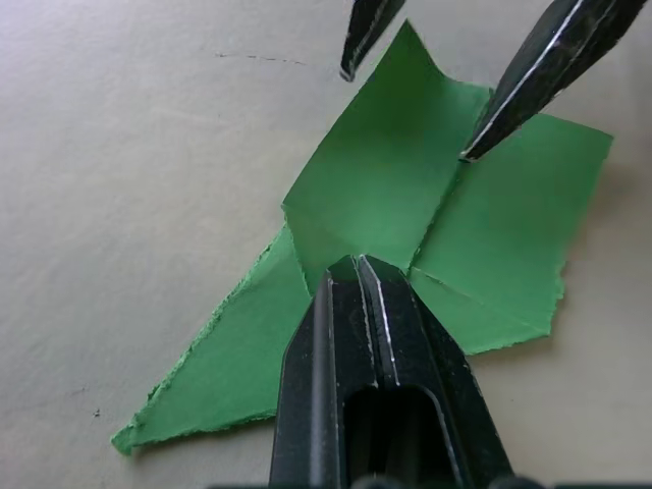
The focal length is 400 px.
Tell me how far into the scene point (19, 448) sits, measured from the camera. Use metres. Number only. 0.082
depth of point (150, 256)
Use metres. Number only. 0.106
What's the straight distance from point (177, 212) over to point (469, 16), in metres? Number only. 0.147
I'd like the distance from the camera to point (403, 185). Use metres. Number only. 0.121
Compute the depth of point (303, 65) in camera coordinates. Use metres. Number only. 0.147
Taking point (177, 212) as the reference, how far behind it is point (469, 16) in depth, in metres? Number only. 0.056
